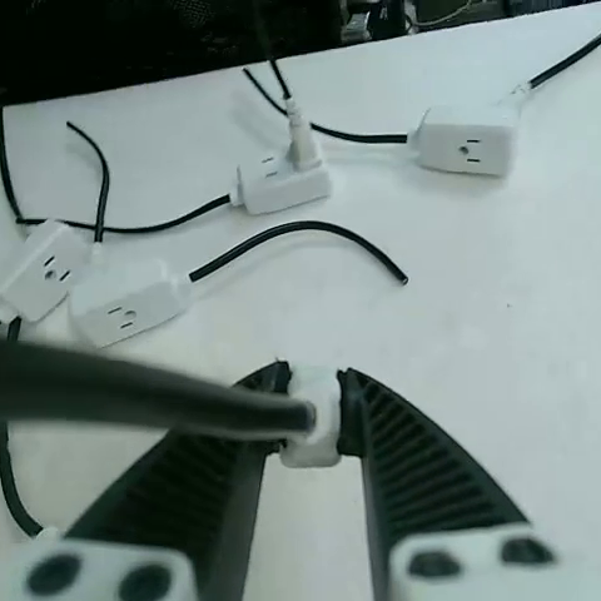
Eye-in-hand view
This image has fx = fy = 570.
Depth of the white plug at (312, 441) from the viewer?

11.8 centimeters, roughly.

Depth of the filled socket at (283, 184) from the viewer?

28.4 centimeters, roughly.

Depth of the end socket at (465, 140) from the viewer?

26.9 centimeters, roughly.

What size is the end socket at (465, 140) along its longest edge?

It's about 4.7 centimeters long.

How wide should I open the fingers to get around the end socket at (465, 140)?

Maybe 3.1 centimeters.

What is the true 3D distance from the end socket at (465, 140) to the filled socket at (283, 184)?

Approximately 9.0 centimeters.

